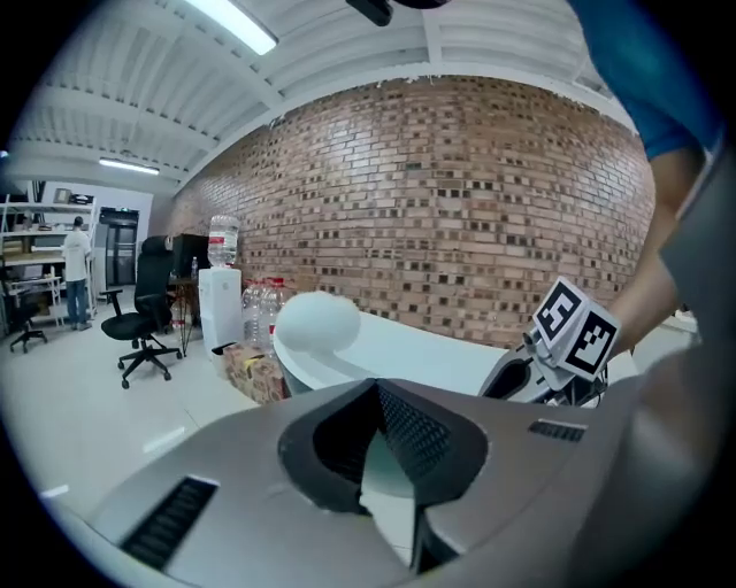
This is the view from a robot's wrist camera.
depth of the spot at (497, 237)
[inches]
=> approx. 31 inches
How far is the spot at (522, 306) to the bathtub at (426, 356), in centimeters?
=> approx. 61 centimeters
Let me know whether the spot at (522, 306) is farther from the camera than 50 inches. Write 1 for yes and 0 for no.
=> 0
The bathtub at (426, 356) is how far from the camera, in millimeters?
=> approx. 854 millimeters
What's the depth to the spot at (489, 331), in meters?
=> approx. 0.85 meters
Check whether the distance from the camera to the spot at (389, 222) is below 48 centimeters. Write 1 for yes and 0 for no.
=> 0
